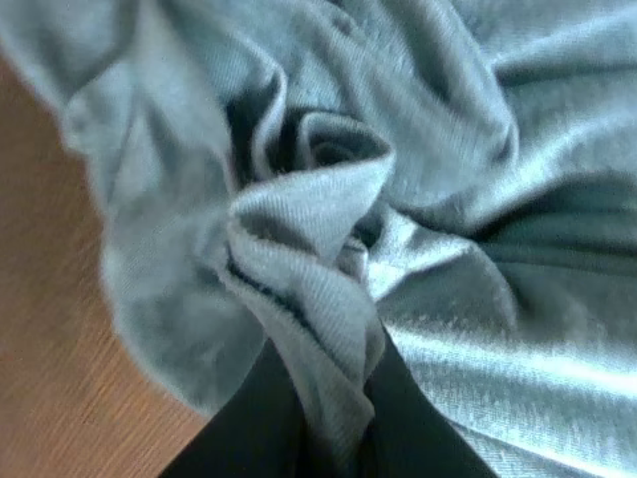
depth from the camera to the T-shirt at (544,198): 4.3 inches
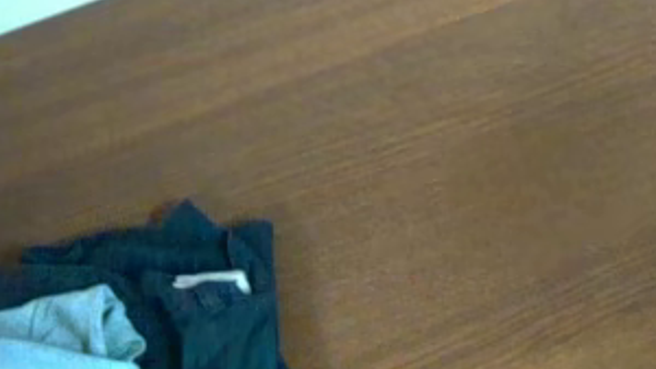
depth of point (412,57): 22.7 inches
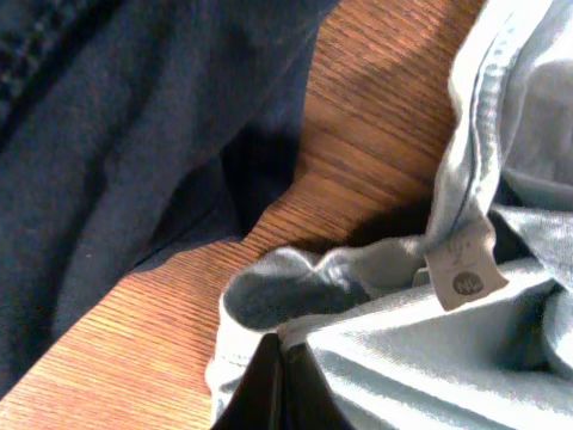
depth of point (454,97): 4.3 inches
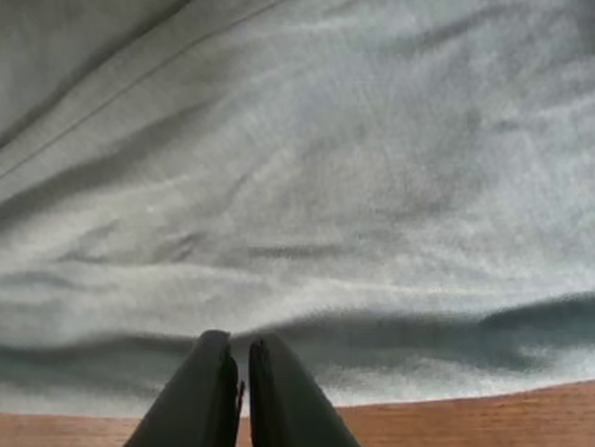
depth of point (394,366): 6.4 inches
